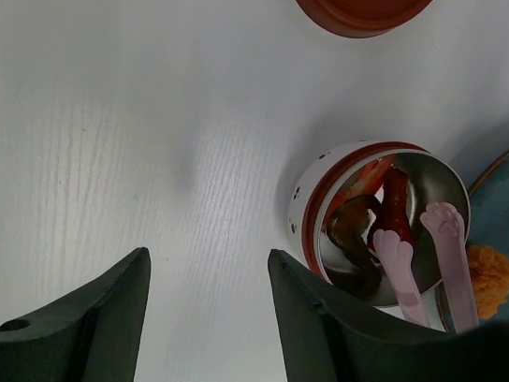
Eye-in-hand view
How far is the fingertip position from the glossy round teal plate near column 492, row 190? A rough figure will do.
265 mm

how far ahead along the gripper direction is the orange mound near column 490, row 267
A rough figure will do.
65 mm

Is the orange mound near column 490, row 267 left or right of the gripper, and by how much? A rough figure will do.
right by 209 mm

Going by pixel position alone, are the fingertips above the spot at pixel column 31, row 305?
yes

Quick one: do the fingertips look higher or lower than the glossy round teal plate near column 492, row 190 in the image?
lower

